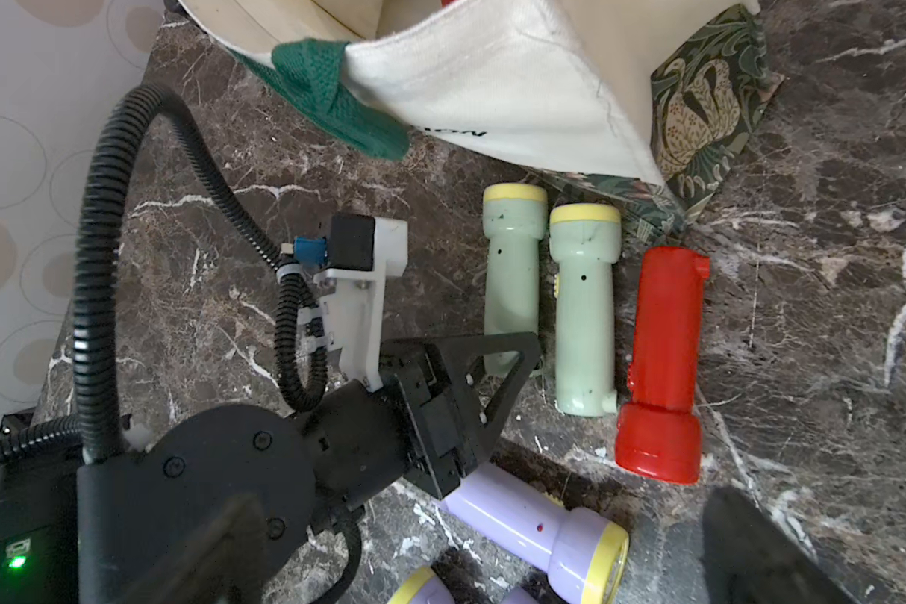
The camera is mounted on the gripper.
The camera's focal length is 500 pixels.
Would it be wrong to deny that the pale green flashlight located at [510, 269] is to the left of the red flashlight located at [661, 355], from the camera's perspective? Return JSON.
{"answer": "yes"}

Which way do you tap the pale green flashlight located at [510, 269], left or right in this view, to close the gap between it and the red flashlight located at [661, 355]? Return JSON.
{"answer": "right"}

